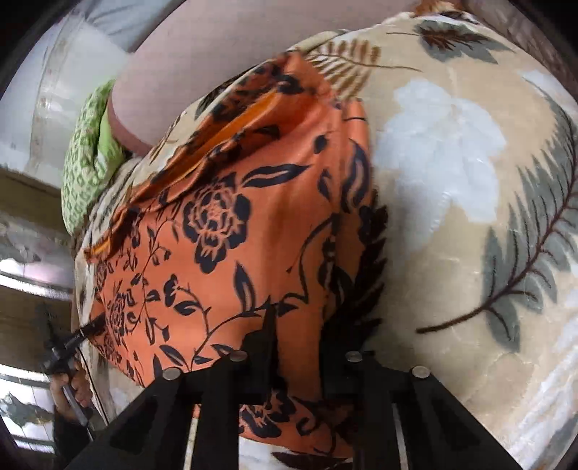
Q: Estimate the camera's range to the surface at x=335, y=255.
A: Roughly 4.2 in.
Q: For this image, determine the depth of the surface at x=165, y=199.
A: Roughly 7.7 in.
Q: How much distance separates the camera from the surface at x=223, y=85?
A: Roughly 10.8 in.
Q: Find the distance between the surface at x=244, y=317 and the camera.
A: Roughly 4.8 in.
